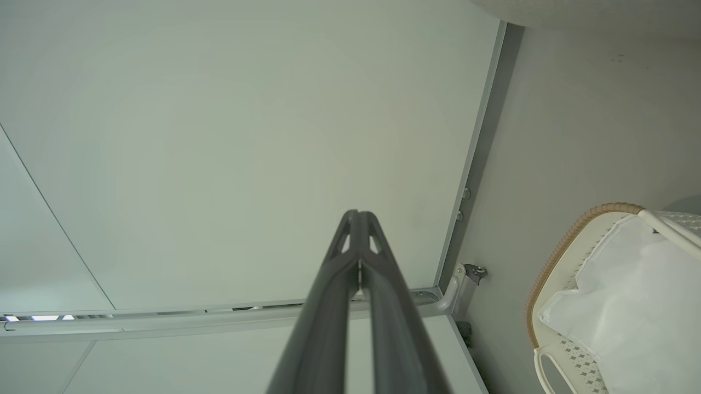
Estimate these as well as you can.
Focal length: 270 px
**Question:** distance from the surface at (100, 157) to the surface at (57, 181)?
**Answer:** 148 mm

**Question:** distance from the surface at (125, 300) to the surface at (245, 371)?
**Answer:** 521 mm

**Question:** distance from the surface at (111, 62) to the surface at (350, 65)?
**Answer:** 517 mm

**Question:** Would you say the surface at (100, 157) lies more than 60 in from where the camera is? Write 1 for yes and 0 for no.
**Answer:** 0

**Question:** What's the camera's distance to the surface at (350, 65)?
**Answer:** 616 mm

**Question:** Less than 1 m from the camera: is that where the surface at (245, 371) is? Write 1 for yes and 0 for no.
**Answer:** 1

